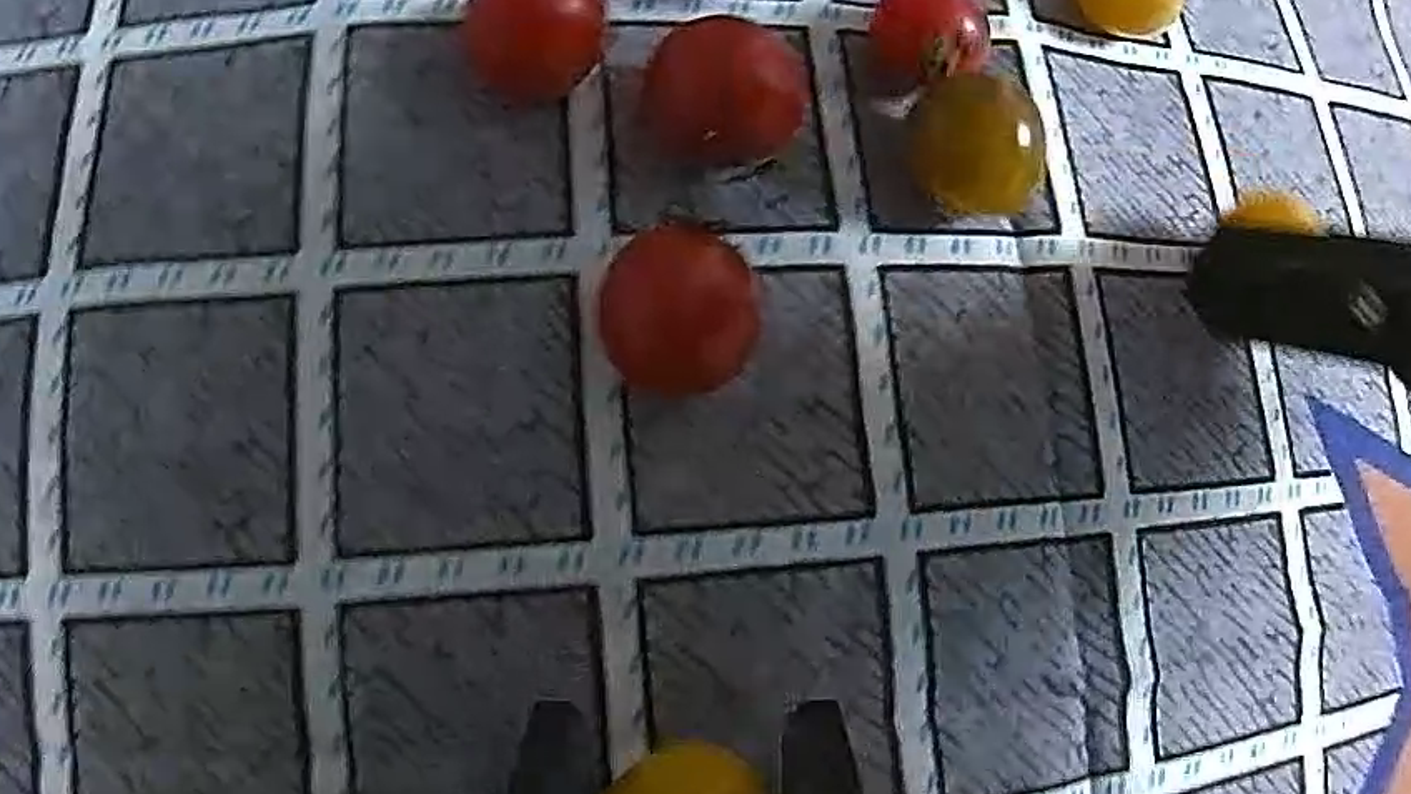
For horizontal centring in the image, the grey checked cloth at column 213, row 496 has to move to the right.
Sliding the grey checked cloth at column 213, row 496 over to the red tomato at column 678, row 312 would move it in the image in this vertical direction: up.
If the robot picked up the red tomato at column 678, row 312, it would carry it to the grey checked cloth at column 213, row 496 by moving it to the left in the frame.
